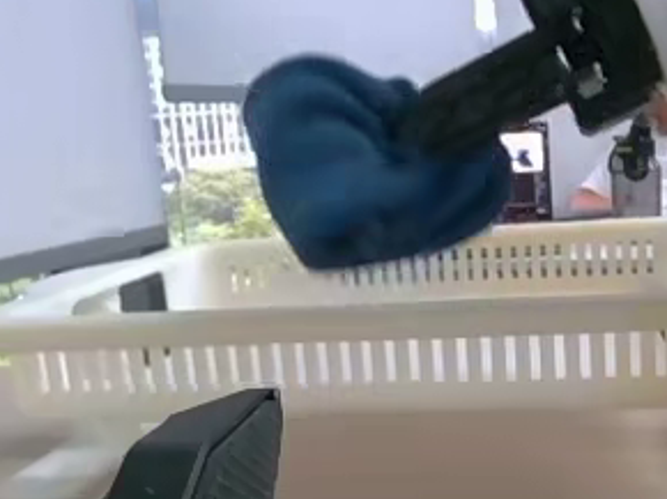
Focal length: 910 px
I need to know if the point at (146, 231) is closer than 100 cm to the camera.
no
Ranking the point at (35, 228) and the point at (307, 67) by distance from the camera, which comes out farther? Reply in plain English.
The point at (35, 228) sits farther back.
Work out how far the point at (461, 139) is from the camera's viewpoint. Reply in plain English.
Estimated at 36.9 cm.
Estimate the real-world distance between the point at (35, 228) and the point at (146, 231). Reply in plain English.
They're about 21.4 cm apart.
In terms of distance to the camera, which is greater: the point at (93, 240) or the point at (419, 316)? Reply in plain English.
The point at (93, 240) is further away.
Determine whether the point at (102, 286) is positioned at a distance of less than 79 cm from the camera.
yes
